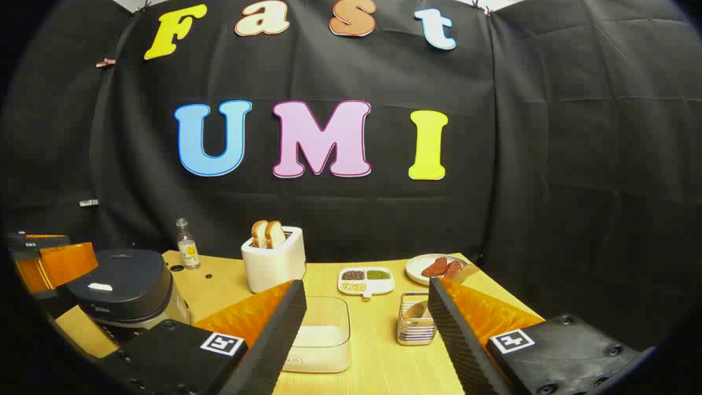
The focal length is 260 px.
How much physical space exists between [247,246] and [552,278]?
116.1cm

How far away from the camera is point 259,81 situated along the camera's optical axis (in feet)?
2.576

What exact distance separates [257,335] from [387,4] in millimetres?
1318

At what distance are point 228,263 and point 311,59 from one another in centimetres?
89.6

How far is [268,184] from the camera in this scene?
0.863 m

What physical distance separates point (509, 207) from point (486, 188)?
0.516 ft

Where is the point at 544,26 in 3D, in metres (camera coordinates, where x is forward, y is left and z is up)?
(0.700, -1.001, 0.973)

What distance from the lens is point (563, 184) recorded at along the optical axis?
0.769 m

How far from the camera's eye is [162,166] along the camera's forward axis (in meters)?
0.770

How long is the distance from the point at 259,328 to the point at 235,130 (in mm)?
868

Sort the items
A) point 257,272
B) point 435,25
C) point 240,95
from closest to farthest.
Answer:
point 257,272
point 240,95
point 435,25

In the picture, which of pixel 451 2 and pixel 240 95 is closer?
pixel 240 95

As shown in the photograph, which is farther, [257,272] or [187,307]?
[257,272]

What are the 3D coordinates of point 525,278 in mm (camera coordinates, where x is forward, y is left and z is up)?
(890, -776, -447)

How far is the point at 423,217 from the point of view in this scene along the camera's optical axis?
0.999 m

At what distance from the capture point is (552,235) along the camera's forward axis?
2.619 feet

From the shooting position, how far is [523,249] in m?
0.919

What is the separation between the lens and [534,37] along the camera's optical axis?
782 mm

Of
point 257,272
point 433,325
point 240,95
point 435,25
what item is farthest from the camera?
point 435,25

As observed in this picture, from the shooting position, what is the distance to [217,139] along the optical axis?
796 mm

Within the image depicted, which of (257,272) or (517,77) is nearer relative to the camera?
(257,272)

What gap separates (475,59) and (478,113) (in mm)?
347

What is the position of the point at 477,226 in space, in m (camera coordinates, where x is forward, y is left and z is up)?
(1.070, -0.589, -0.168)
